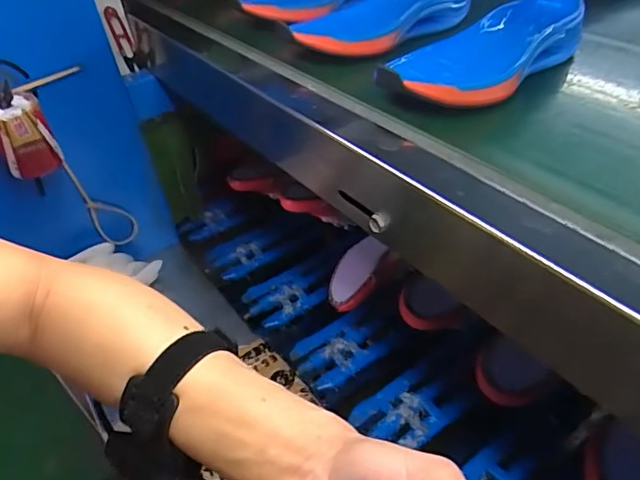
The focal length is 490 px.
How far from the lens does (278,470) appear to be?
24.5cm

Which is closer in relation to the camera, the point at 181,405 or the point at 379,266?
the point at 181,405

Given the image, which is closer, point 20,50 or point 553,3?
point 553,3

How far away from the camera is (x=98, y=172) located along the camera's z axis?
0.835 metres

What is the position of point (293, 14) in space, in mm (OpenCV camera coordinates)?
(-31, -258, 565)

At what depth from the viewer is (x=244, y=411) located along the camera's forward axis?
26.4 cm

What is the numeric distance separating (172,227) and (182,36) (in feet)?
1.260

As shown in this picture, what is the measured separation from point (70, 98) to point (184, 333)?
0.586 meters

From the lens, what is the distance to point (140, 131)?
2.468 feet

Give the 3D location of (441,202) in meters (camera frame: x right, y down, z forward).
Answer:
(0.080, -0.025, 0.326)

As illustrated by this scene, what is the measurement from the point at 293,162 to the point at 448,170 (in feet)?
0.592

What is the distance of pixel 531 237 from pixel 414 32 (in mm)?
341

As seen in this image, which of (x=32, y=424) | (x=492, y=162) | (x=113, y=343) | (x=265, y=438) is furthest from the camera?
(x=32, y=424)

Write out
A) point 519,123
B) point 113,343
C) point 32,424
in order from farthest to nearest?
point 32,424
point 519,123
point 113,343

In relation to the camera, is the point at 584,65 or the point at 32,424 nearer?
the point at 584,65

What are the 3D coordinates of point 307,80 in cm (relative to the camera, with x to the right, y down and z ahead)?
(-1.2, -15.7, 48.5)

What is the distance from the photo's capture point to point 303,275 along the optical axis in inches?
33.49

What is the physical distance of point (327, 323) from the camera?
2.581 ft

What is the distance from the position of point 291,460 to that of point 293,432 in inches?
0.55

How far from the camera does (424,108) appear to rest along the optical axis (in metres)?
0.415

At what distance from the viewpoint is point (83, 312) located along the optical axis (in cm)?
29.8

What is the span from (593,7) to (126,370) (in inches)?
24.09

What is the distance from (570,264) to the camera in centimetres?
27.5
